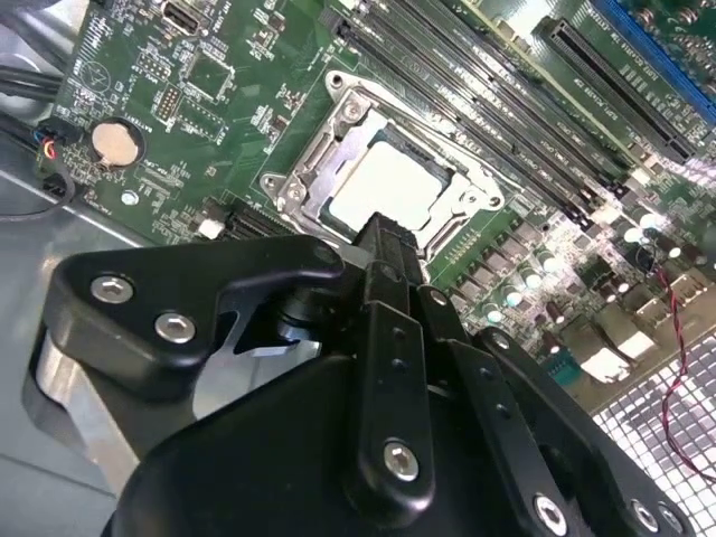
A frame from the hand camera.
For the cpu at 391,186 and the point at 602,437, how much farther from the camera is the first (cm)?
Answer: 10.9
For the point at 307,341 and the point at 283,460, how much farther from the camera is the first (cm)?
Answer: 5.1
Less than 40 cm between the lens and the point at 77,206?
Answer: yes
